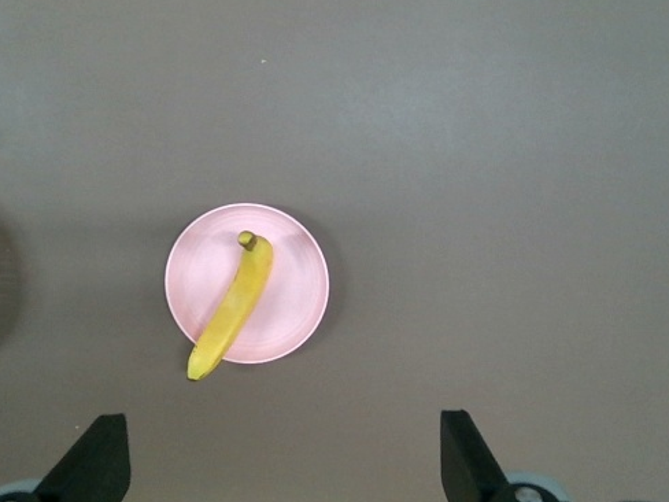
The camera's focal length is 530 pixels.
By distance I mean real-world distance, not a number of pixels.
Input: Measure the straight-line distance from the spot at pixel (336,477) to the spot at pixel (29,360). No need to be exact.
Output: ~43 centimeters
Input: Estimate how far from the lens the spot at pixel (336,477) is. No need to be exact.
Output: ~71 centimeters
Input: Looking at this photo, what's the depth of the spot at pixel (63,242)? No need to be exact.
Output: ~65 centimeters
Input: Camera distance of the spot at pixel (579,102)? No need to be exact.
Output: ~63 centimeters
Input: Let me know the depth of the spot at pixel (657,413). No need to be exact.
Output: ~70 centimeters
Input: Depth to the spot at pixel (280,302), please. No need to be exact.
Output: ~66 centimeters
